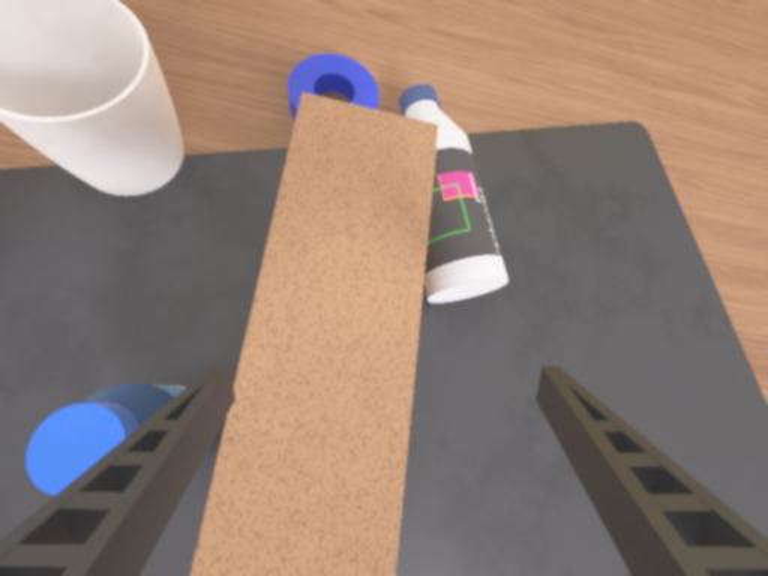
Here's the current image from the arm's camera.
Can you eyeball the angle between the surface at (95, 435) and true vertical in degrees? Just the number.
90
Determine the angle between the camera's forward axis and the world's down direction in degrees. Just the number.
19
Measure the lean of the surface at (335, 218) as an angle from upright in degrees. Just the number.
90
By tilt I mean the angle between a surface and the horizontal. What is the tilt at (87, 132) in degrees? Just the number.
88
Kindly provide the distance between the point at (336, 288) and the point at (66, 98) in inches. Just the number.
9.6
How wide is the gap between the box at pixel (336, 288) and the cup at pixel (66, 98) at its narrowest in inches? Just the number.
3.3
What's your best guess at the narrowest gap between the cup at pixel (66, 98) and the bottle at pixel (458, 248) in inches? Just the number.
5.8
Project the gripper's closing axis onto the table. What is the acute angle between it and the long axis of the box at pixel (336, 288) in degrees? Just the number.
83
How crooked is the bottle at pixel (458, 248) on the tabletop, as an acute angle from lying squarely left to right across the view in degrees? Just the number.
79
